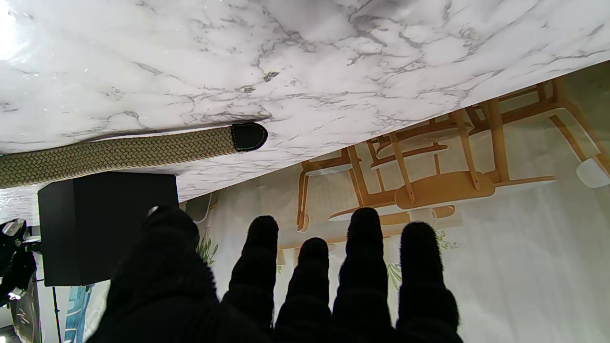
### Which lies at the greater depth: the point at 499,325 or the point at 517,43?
The farther one is the point at 499,325.

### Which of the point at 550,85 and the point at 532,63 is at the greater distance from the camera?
That's the point at 550,85.

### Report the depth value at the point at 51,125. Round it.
About 0.21 m from the camera.

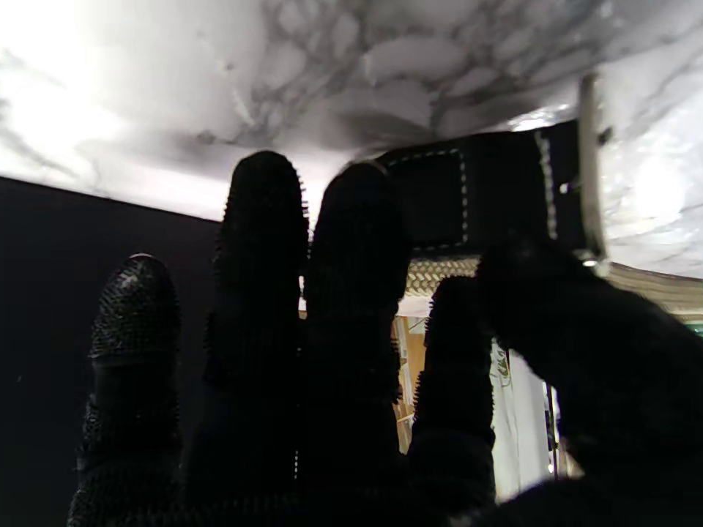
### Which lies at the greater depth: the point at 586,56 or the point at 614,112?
The farther one is the point at 614,112.

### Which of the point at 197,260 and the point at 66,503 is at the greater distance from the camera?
That's the point at 197,260.

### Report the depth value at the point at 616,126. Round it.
About 0.12 m from the camera.

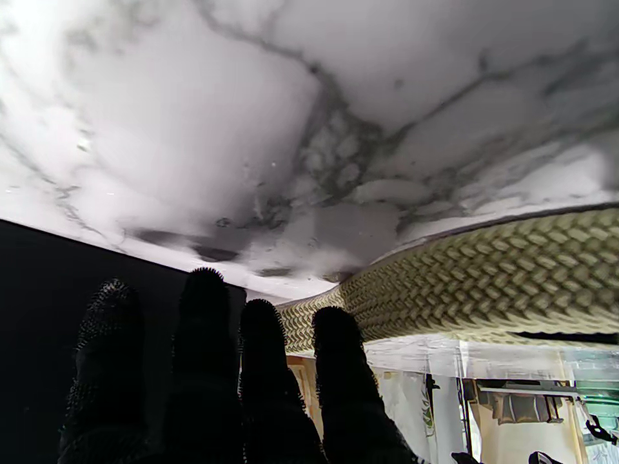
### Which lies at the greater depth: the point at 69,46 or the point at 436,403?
The farther one is the point at 436,403.

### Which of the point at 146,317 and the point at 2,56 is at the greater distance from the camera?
That's the point at 146,317.

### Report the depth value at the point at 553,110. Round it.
About 0.07 m from the camera.

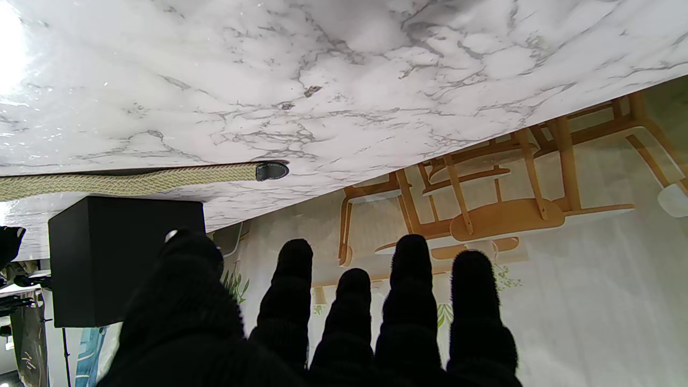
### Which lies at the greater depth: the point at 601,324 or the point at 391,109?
The farther one is the point at 601,324.

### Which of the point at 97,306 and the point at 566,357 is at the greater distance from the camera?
That's the point at 566,357.

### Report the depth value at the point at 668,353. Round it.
About 0.40 m from the camera.

